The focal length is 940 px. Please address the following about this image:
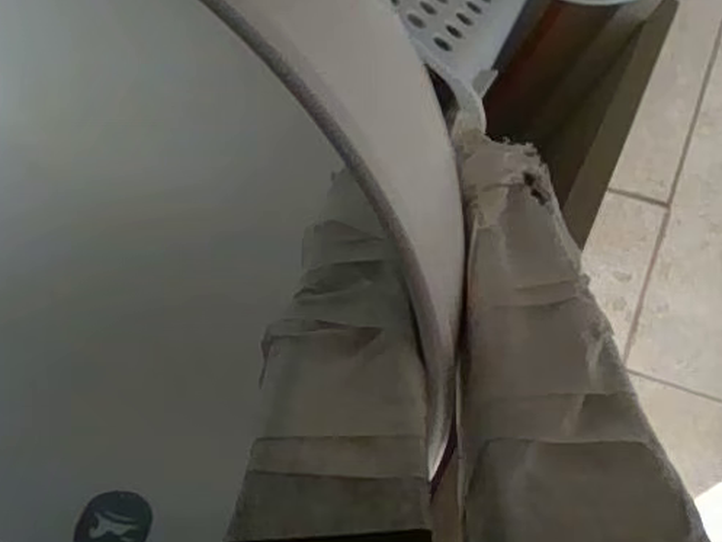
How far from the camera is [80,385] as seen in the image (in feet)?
0.545

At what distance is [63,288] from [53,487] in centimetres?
3.5

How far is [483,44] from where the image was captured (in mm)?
458

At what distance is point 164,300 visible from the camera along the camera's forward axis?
167 millimetres

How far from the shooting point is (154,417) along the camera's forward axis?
170 mm

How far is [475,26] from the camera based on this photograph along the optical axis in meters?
0.459

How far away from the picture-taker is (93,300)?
16.6cm

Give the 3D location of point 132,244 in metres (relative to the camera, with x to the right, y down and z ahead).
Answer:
(-0.040, -0.005, 0.165)

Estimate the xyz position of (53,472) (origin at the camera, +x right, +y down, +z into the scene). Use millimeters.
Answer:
(-54, 35, 165)

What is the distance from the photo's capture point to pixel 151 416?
0.558 feet

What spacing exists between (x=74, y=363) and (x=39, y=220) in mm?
26

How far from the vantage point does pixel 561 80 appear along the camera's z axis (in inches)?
23.59

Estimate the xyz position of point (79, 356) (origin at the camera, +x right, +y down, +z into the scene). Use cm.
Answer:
(-5.0, 1.5, 16.6)

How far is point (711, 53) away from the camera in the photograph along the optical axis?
63.8cm
